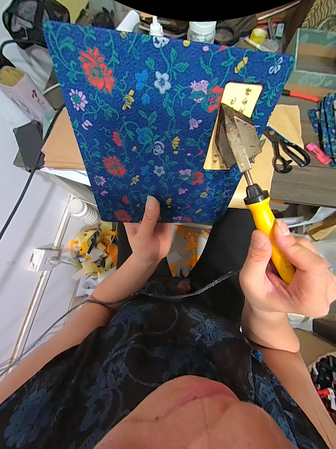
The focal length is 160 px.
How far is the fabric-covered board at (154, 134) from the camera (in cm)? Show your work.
Opposite edges: (50, 57), (293, 58)
Actual size across the view ≈ 26.5 cm
Apparent size = √((293 − 50)² + (58 − 57)²) = 243 px
Depth = focal length × actual size / apparent size = 160 × 26.5 / 243 = 17.4 cm
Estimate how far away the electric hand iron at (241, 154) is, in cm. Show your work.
Opposite edges: (221, 104), (292, 280)
Actual size across the view ≈ 18.6 cm
Apparent size = √((292 − 221)² + (280 − 104)²) = 190 px
Depth = focal length × actual size / apparent size = 160 × 18.6 / 190 = 15.7 cm
